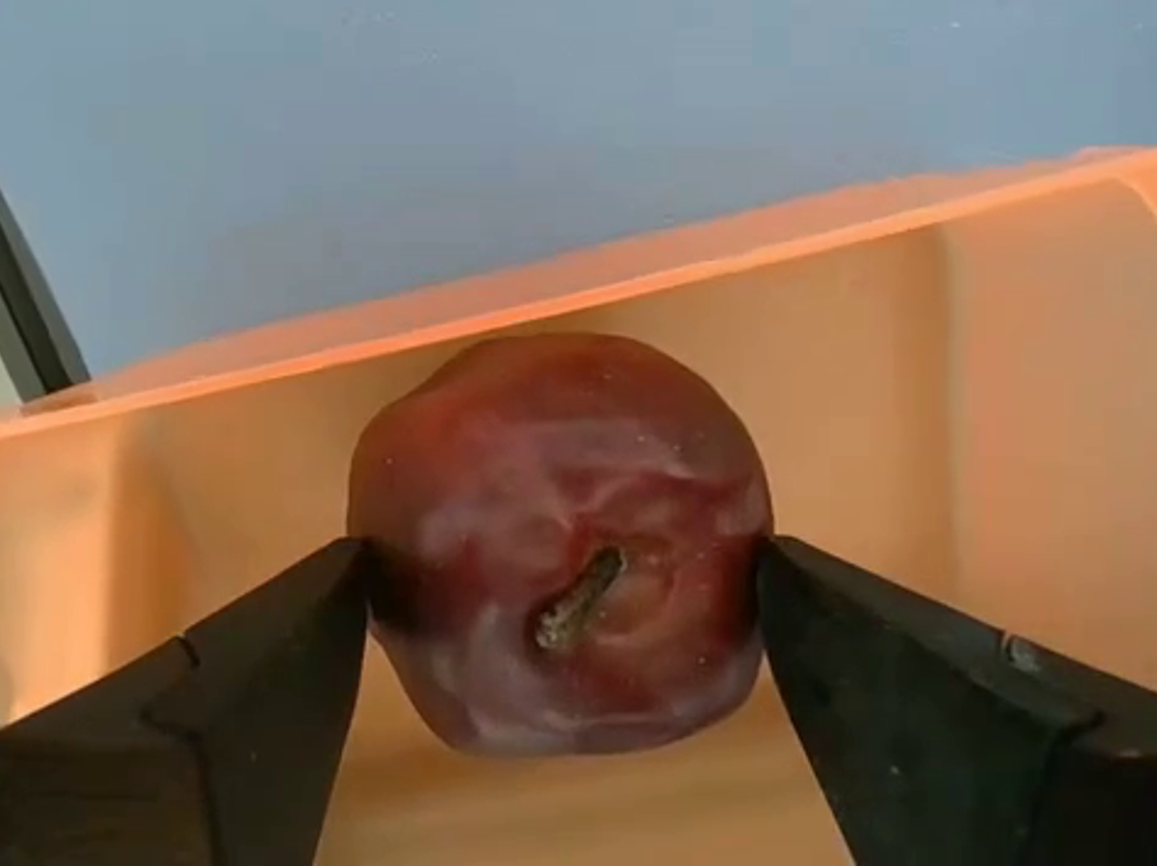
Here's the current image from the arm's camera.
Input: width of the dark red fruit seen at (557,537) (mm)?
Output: 51 millimetres
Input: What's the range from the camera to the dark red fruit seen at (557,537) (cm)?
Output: 9.6 centimetres
